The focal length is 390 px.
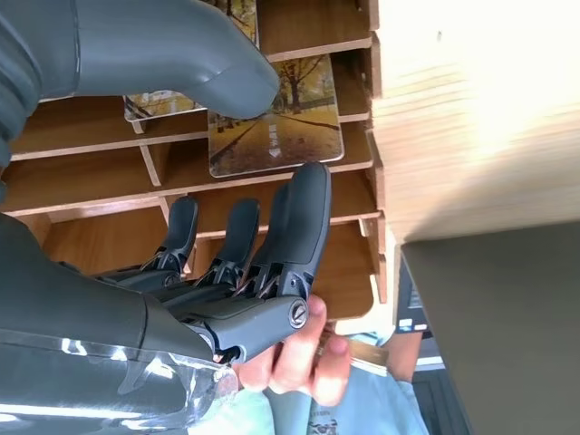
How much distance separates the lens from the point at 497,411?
235mm

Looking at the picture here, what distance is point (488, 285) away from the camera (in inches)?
12.85

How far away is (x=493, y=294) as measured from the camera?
1.043 ft

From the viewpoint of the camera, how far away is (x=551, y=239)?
361 mm

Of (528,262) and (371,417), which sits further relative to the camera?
(371,417)

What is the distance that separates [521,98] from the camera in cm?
27.0

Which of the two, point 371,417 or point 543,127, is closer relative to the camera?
point 543,127

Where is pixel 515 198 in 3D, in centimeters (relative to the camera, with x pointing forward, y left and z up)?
(35.1, -19.6, 1.7)

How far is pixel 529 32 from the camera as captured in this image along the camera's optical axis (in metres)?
0.23

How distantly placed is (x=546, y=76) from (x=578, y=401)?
198mm

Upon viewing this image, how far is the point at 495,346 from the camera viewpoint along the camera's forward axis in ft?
0.90

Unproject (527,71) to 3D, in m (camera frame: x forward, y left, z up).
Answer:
(0.254, -0.149, 0.092)

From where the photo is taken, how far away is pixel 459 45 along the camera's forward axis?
0.24 metres

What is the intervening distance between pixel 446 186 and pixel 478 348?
0.13 meters

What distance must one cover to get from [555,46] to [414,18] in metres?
0.09

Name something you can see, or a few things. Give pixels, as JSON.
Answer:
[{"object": "room key", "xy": [276, 127]}]

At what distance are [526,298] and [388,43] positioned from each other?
0.22 m

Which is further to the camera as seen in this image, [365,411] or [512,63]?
[365,411]
